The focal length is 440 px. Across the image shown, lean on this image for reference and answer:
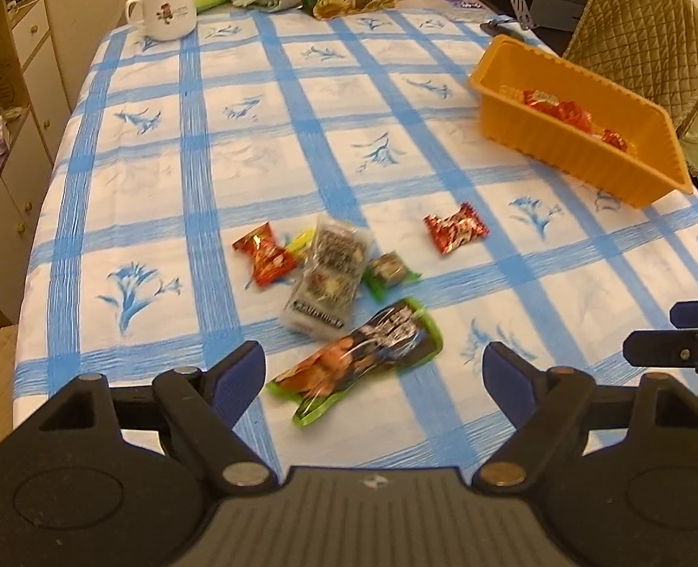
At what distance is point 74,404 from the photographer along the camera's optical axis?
0.263 ft

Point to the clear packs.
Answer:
(327, 274)

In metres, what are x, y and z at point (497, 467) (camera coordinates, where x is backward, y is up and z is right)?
(-0.063, -0.030, 0.023)

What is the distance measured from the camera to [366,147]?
0.42 metres

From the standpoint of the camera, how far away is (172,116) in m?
0.42

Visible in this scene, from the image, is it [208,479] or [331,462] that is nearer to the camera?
[208,479]

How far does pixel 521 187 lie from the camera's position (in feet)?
1.34

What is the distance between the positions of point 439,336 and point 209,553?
0.815 ft

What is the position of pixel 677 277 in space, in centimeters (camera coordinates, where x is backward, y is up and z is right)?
(-36.3, -0.3, 33.8)

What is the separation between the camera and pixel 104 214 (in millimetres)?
333

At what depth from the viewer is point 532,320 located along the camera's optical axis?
317 mm

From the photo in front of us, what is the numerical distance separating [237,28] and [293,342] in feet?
1.68

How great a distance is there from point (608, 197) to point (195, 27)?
61.9 cm

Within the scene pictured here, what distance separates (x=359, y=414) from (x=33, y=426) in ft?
0.71

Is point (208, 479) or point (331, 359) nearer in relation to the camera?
point (208, 479)

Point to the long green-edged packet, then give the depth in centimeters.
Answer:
[362,357], 26.3 centimeters

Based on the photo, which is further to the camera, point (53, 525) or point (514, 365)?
point (514, 365)

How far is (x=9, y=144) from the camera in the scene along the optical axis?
2.639ft

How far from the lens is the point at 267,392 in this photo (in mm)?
267
